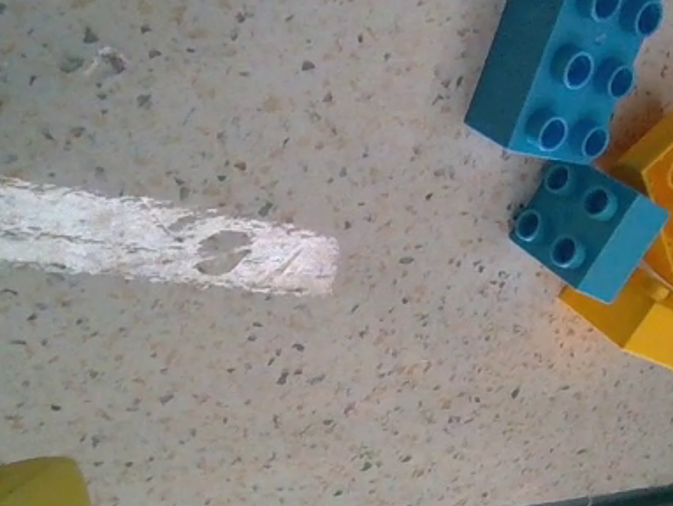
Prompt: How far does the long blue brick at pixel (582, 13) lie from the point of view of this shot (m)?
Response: 0.151 meters

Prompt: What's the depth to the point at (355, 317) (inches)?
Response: 7.7 inches

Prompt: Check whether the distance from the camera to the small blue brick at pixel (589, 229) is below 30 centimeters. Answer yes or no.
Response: yes

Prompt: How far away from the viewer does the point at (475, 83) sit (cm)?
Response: 17.3 centimeters

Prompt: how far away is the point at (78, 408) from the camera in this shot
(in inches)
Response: 6.7 inches

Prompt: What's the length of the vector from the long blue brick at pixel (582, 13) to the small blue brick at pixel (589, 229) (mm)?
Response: 60 millimeters

